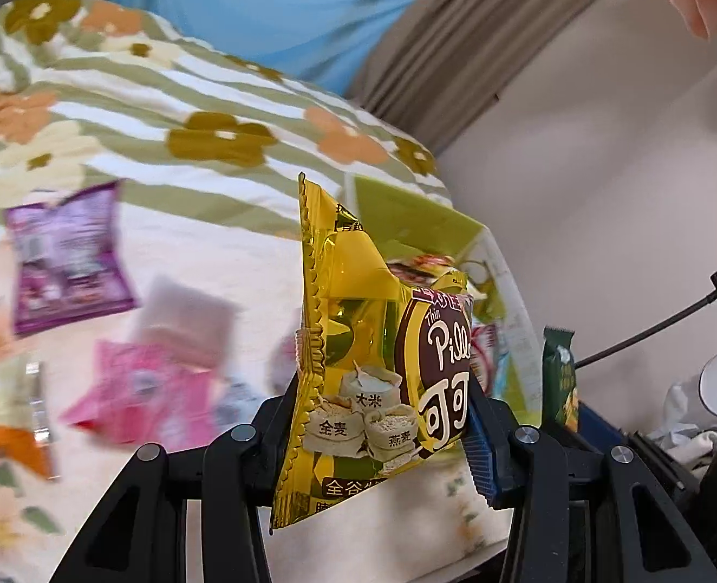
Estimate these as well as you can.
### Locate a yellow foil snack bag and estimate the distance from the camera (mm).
(365, 367), 76 millimeters

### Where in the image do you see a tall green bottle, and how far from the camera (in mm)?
Not in view

